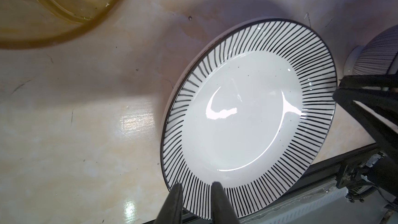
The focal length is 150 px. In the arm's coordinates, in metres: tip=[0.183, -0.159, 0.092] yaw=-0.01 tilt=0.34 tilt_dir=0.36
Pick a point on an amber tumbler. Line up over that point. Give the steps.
Amber tumbler: at (43, 9)
Where the gripper would land: (173, 141)
Offset right in the image ≈ -0.083 m
Offset up in the image ≈ 0.103 m
Image right, in the arm's axes = (cos(yaw), sin(yaw)) = (cos(-0.01), sin(-0.01)) = (1.000, -0.010)
Image up, in the arm's axes = (-sin(yaw), cos(yaw)) = (0.010, 1.000)
Move = offset right · image right + offset up · image up = -0.083 · (1.000, -0.010) + 0.103 · (0.010, 1.000) = (-0.082, 0.104) m
Target = tip + move = (0.183, -0.159) + (-0.082, 0.104) = (0.101, -0.055) m
Length of the move = √((-0.082)² + 0.104²) = 0.132 m
Lined up already (within 0.02 m)? 0.132 ≥ 0.02, so no
